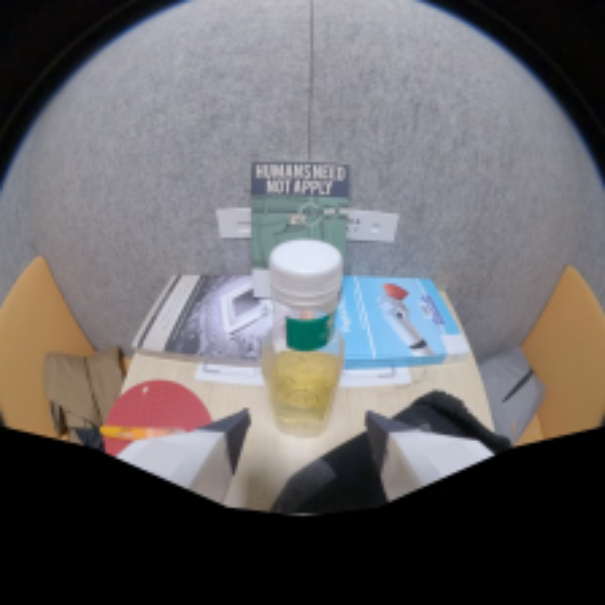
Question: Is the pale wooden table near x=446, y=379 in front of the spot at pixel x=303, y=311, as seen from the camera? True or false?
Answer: false

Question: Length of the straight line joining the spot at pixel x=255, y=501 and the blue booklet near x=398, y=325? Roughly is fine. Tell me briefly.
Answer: roughly 30 centimeters

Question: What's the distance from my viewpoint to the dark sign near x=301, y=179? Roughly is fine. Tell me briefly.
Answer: Its depth is about 29 centimeters.

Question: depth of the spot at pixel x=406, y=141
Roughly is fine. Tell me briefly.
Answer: The camera is 26 centimeters from the spot at pixel x=406, y=141.

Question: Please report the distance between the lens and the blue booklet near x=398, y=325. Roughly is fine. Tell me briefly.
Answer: Its depth is about 33 centimeters.

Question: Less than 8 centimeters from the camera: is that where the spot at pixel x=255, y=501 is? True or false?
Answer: false

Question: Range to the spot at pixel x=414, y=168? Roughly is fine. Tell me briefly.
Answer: Around 29 centimeters.

